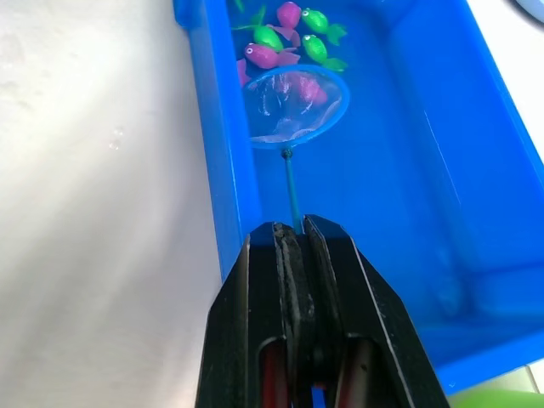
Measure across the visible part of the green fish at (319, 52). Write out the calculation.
Real span: about 3.7 cm
Edges: (303, 37), (339, 71)
Span in the image = sqrt((339 - 303)^2 + (71 - 37)^2) = 50 px
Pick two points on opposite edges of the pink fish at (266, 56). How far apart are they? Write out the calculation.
Real span: about 3.6 cm
Edges: (244, 54), (298, 61)
Span in the image = sqrt((298 - 244)^2 + (61 - 54)^2) = 54 px
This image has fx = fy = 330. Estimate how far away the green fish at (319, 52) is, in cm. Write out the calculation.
Depth = focal length * real span / span in the image = 330 * 3.7 / 50 = 24.4 cm
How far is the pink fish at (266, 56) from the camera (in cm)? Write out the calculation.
Depth = focal length * real span / span in the image = 330 * 3.6 / 54 = 22.0 cm
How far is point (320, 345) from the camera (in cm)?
6.2
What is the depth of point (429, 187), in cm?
24.7
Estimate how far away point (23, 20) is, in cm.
19.7
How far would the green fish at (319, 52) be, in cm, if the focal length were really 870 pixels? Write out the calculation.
Depth = focal length * real span / span in the image = 870 * 3.7 / 50 = 64.4 cm
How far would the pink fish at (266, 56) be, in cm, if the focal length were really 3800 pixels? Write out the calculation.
Depth = focal length * real span / span in the image = 3800 * 3.6 / 54 = 253.3 cm
